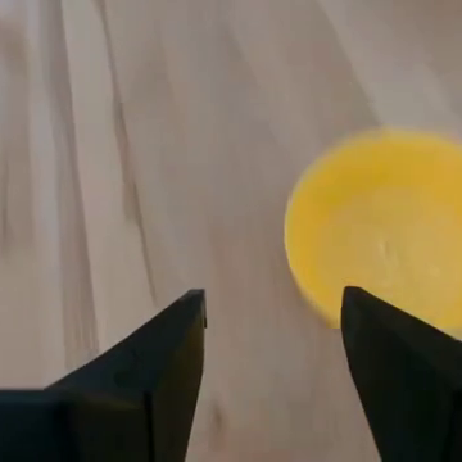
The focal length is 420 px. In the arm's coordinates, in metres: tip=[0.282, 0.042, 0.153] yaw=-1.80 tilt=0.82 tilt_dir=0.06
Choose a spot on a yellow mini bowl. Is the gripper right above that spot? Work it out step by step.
Yellow mini bowl: pixel (406, 217)
Spot straight below the gripper: (327, 368)
Offset right in the picture ≈ 0.057 m
Offset up in the picture ≈ 0.088 m
Picture right, in the arm's axes = (cos(yaw), sin(yaw)) = (cos(-1.80), sin(-1.80)) = (-0.227, -0.974)
Picture up, in the arm's axes = (-sin(yaw), cos(yaw)) = (0.974, -0.227)
Move = offset right × picture right + offset up × picture up = 0.057 × (-0.227, -0.974) + 0.088 × (0.974, -0.227) = (0.073, -0.075) m
Target = tip + move = (0.282, 0.042) + (0.073, -0.075) = (0.355, -0.033) m
Length of the move = √(0.073² + (-0.075)²) = 0.105 m
Lined up (within 0.02 m)? 0.105 ≥ 0.02, so no
